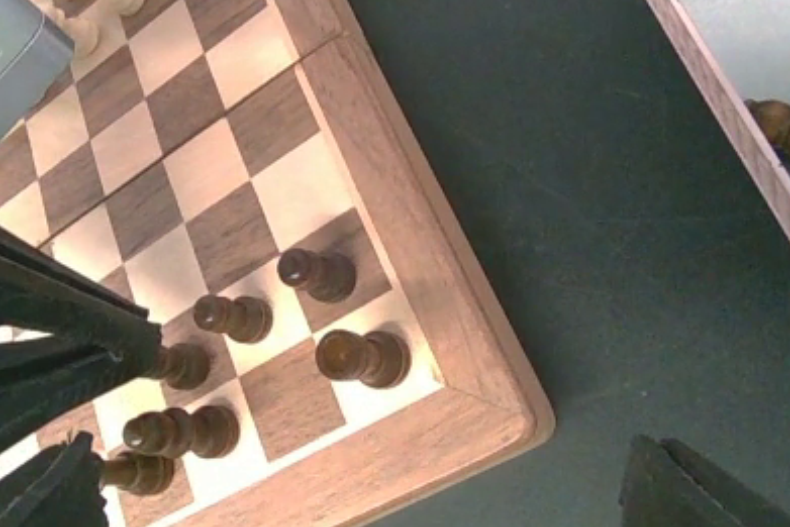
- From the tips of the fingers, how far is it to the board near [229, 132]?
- 20.0 cm
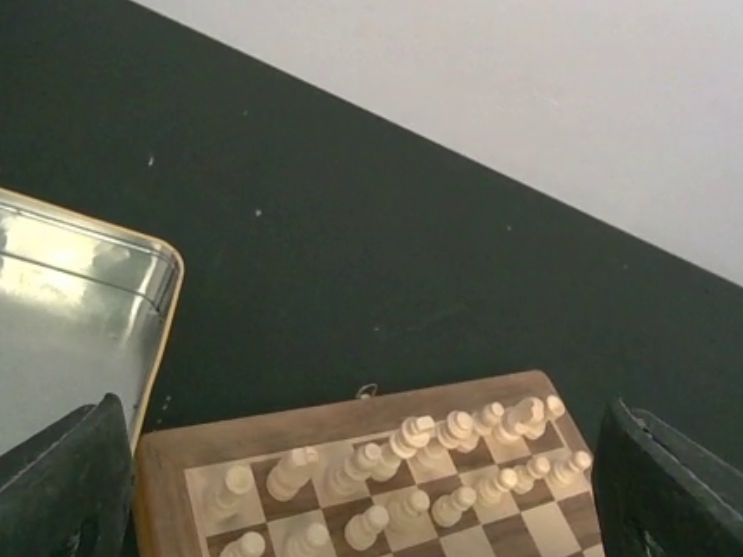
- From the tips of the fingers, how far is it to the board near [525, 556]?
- 33.4 cm
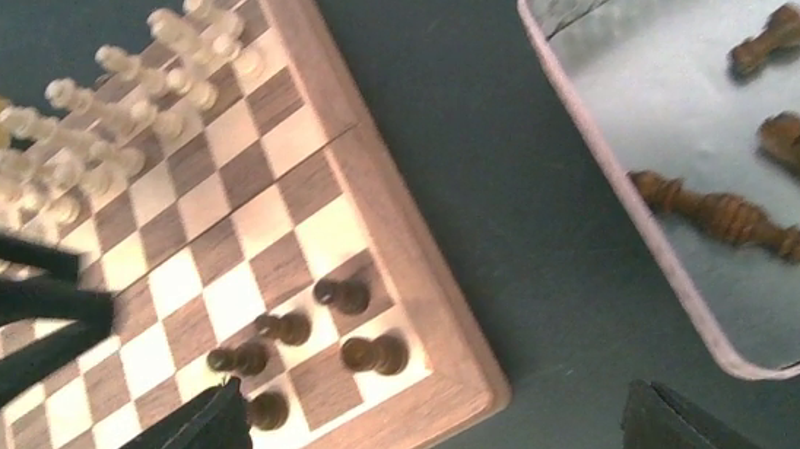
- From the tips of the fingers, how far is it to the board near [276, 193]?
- 20.8 cm
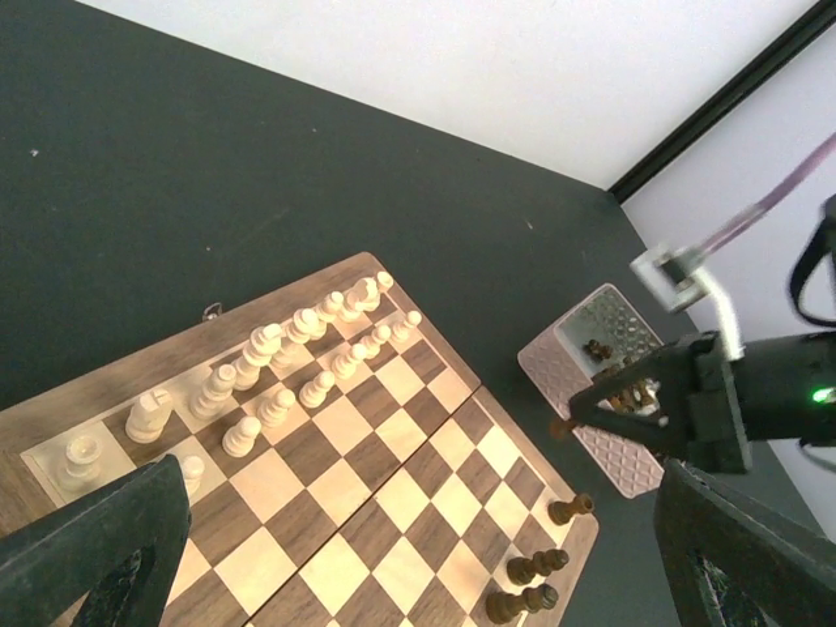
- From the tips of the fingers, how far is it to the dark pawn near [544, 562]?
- 25.3 cm
